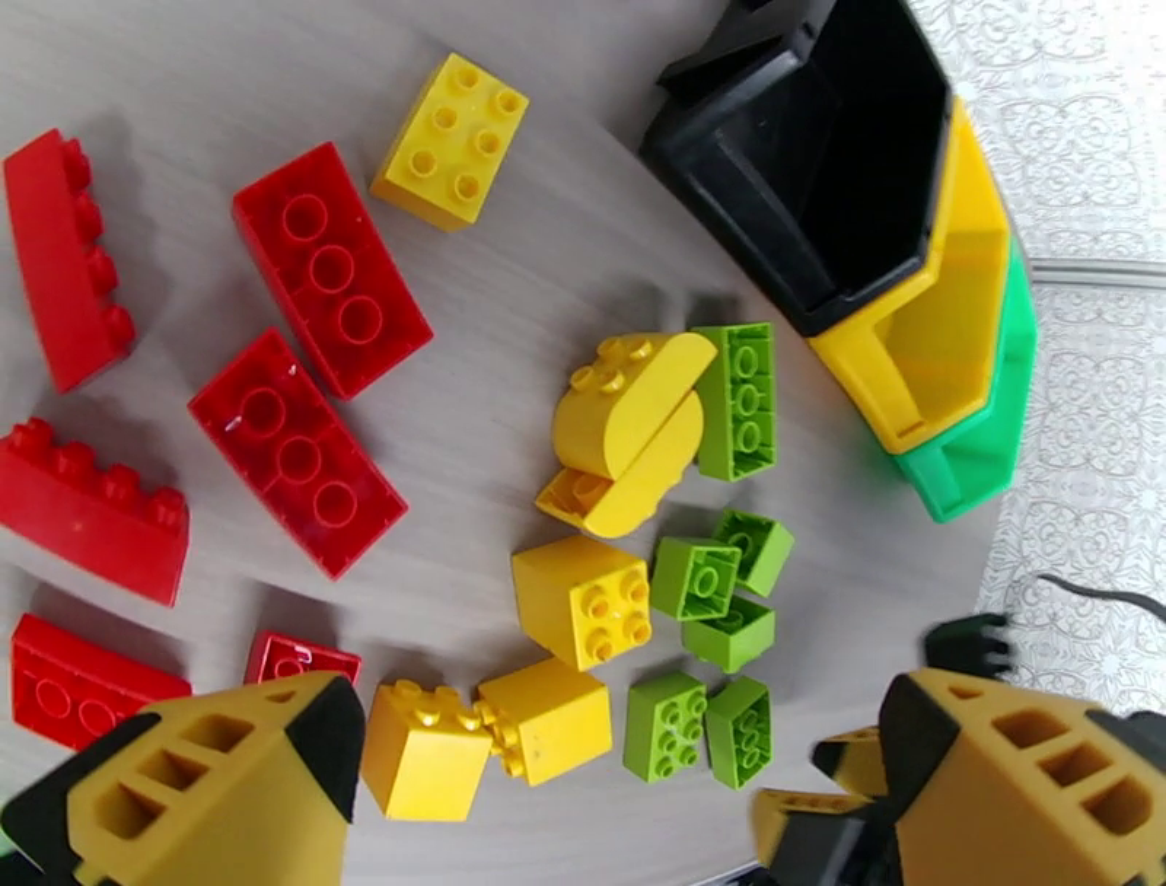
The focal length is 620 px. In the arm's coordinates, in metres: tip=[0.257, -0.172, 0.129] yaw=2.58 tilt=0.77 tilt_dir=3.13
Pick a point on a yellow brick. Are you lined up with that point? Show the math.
Yellow brick: pixel (452, 142)
Spot straight below the gripper: (365, 550)
Offset right in the image ≈ 0.019 m
Offset up in the image ≈ 0.125 m
Image right, in the arm's axes = (cos(yaw), sin(yaw)) = (cos(2.58), sin(2.58)) = (-0.846, 0.533)
Image up, in the arm's axes = (-sin(yaw), cos(yaw)) = (-0.533, -0.846)
Move = offset right * image right + offset up * image up = 0.019 * (-0.846, 0.533) + 0.125 * (-0.533, -0.846) = (-0.083, -0.096) m
New position = tip + move = (0.257, -0.172) + (-0.083, -0.096) = (0.174, -0.268) m
Length of the move = sqrt((-0.083)^2 + (-0.096)^2) = 0.127 m
Lined up (within 0.02 m)? 0.127 >= 0.02, so no
